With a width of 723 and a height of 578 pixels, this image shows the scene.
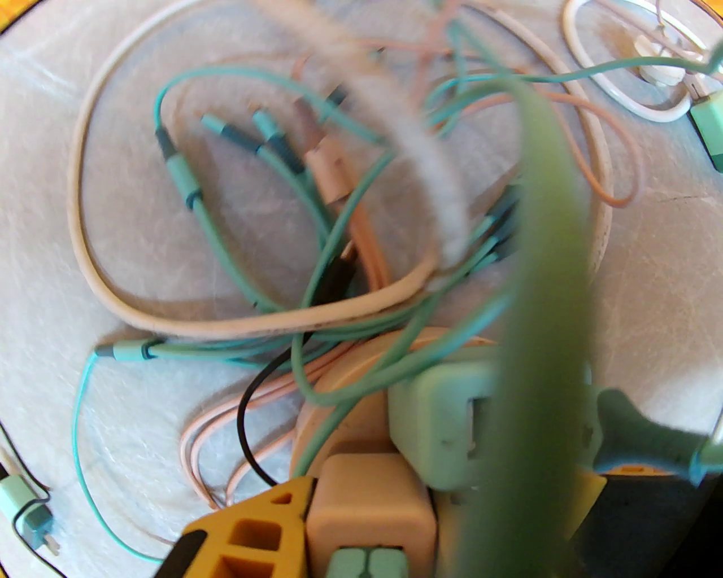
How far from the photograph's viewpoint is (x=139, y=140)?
0.144 meters

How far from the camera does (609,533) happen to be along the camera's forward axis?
0.066 metres

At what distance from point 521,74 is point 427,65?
0.045 meters

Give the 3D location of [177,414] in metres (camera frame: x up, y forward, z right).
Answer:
(-0.049, 0.148, -0.081)

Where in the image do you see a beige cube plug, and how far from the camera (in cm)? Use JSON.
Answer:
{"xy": [370, 508], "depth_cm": 6.3}

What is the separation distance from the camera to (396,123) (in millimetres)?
141

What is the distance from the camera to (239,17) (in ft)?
0.463

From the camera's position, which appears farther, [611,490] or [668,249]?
[668,249]

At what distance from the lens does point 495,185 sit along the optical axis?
0.463 feet

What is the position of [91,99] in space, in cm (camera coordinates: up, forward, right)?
(11.3, 14.1, -15.0)

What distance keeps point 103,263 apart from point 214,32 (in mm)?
128

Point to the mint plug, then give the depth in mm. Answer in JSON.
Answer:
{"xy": [440, 424], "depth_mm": 65}

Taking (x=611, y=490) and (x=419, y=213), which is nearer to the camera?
(x=611, y=490)

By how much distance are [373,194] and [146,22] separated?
6.65 inches

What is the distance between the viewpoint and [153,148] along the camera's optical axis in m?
0.144

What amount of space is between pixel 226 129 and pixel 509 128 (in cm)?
11.8

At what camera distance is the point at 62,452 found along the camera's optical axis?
15.1 cm

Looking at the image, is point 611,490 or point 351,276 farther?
point 351,276

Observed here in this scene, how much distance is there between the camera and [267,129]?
132 mm

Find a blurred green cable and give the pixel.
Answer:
(542, 316)
